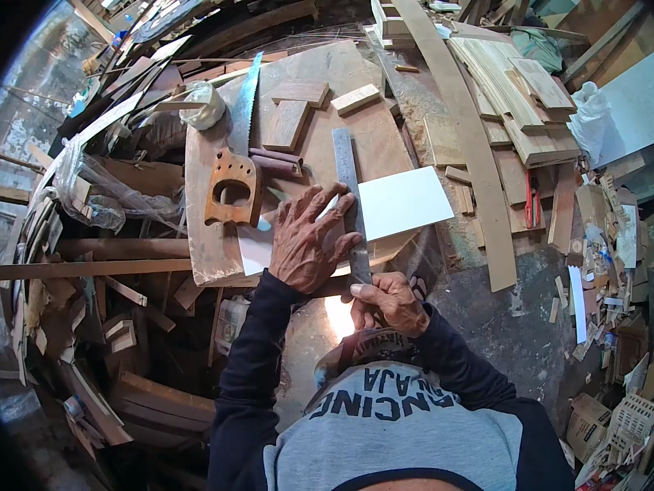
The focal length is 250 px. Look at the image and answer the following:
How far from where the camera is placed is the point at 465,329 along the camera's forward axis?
115.5 cm

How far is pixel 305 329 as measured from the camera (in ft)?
4.374

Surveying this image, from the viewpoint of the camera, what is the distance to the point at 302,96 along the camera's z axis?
378mm

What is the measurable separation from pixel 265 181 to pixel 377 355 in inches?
14.10

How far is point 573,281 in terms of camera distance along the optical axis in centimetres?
97.1

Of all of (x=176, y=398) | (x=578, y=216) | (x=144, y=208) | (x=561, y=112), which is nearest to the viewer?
(x=561, y=112)

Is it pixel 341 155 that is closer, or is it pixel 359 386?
pixel 359 386

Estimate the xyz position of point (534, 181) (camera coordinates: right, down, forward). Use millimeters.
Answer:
(388, -127, 344)

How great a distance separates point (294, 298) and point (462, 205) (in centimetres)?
32.7

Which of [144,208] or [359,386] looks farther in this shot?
[144,208]

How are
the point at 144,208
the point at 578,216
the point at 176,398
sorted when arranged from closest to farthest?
the point at 578,216
the point at 144,208
the point at 176,398

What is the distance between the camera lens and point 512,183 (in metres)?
0.365

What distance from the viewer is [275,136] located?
0.376 m

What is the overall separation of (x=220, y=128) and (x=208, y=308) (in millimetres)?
1420

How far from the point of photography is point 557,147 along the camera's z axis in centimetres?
29.1

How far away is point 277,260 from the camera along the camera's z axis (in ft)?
0.999

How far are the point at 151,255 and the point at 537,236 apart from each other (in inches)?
51.21

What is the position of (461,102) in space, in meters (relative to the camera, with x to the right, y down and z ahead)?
(0.239, -0.267, 0.357)

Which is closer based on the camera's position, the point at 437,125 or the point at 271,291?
the point at 271,291

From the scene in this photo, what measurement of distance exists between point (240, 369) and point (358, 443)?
19.0cm

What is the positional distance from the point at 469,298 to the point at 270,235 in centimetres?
120.4

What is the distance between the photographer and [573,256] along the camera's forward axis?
983 mm

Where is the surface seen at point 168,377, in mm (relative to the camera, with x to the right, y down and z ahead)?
(-1122, 890, 1306)
